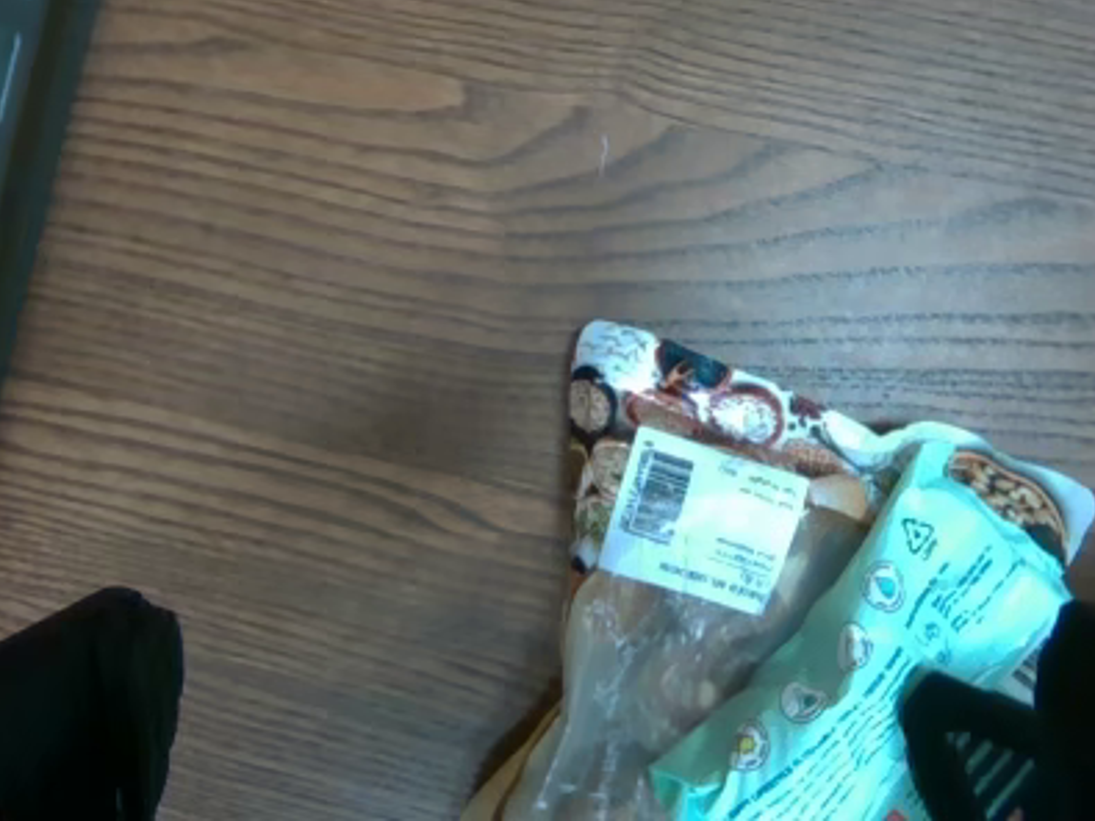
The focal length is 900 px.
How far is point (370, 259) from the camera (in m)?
0.283
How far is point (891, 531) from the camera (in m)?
0.240
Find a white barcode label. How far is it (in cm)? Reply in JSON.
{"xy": [708, 506], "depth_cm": 24.0}
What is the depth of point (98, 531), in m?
0.282
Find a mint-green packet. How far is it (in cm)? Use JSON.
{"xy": [941, 603], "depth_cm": 23.0}
